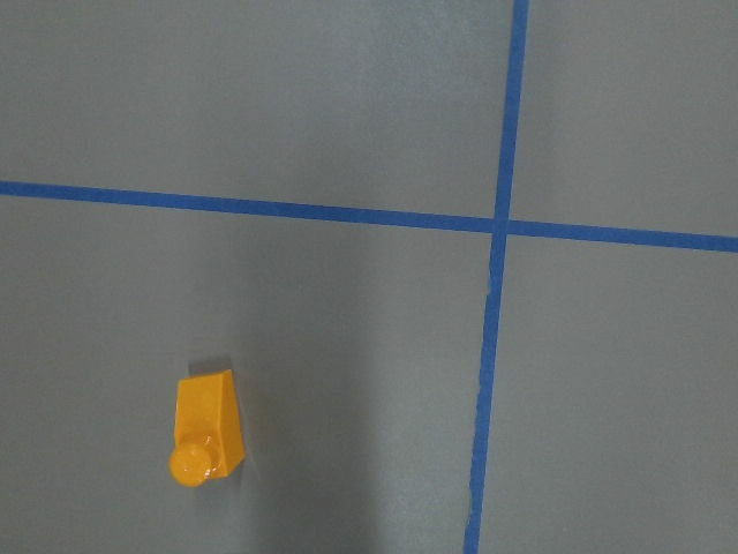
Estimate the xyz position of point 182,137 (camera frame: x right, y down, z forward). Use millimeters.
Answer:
(-134, -98, 381)

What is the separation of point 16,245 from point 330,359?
24.5 centimetres

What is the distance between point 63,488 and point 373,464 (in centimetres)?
22.7

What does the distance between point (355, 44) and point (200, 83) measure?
11.4 centimetres

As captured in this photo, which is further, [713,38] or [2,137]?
[2,137]

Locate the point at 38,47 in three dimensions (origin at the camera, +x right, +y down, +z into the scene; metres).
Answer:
(-0.243, -0.166, 0.388)

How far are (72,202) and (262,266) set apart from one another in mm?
148

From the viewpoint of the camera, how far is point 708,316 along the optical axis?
359 mm

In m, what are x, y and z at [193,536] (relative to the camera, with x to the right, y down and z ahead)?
(-0.127, 0.187, 0.382)

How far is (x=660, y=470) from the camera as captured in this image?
14.23 inches

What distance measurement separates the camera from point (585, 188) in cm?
36.3

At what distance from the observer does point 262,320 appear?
1.241ft

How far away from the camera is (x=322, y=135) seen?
37.5 cm

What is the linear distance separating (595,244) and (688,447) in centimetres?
15.1

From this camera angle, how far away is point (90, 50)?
0.385 metres

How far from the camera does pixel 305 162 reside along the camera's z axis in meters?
0.375

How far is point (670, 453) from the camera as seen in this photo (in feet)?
1.184

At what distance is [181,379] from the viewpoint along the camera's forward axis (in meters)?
0.382

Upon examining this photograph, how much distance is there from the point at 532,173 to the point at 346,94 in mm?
140
